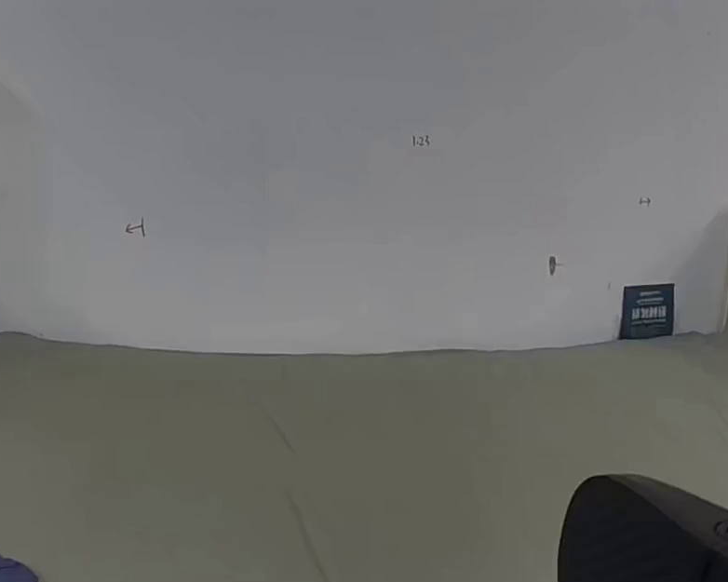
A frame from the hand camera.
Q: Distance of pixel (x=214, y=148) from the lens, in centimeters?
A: roughly 108.8 cm
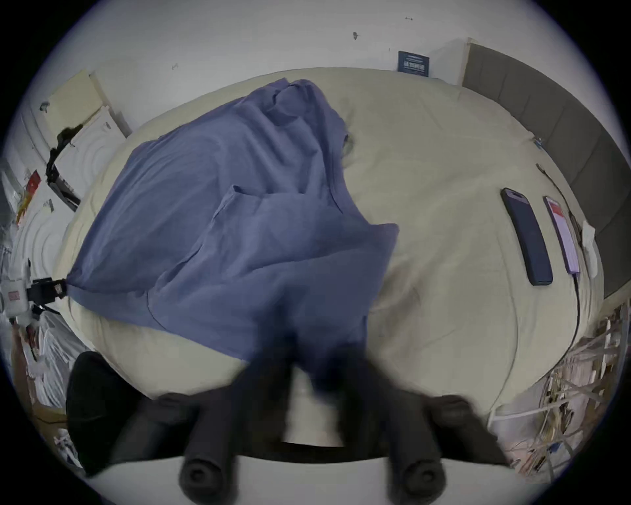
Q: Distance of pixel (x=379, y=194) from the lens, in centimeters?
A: roughly 18.1 cm
